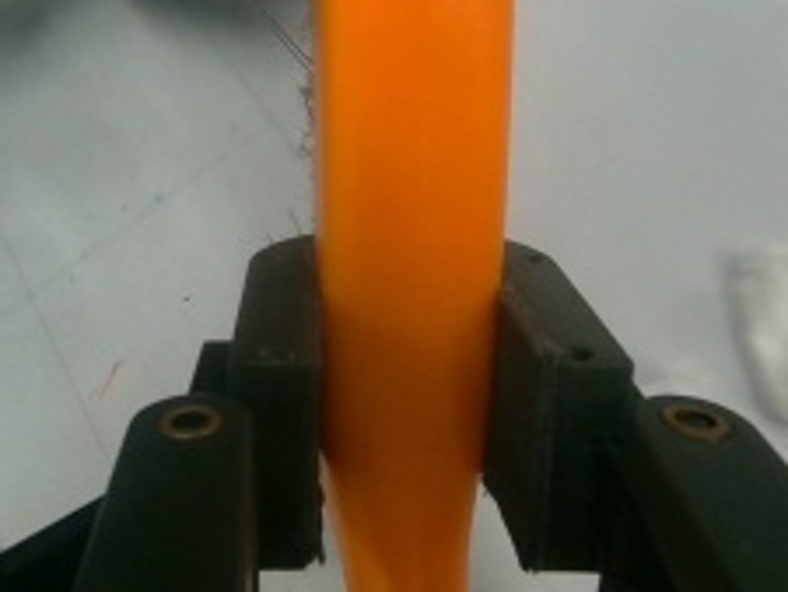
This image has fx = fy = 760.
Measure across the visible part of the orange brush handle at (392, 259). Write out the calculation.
Physical size ~ 2.1 cm
Endpoints: (320, 259), (499, 259)
Apparent size = 499 - 320 = 179 px
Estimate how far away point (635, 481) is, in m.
0.070
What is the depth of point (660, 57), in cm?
20.8
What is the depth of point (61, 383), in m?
0.219
